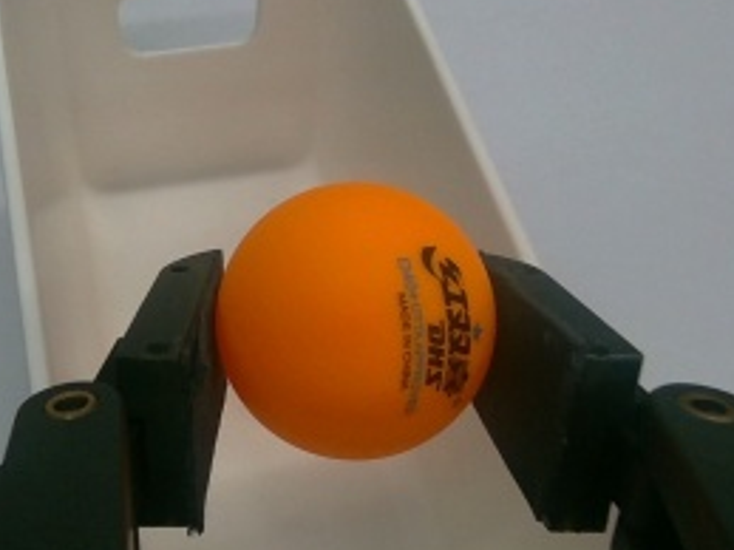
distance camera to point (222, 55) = 19.0 centimeters
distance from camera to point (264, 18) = 18.6 centimeters
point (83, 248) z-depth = 19.9 centimeters
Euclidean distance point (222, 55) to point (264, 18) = 1.7 centimeters
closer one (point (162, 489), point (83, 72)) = point (162, 489)
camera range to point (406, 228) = 9.0 centimeters
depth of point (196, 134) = 21.0 centimeters
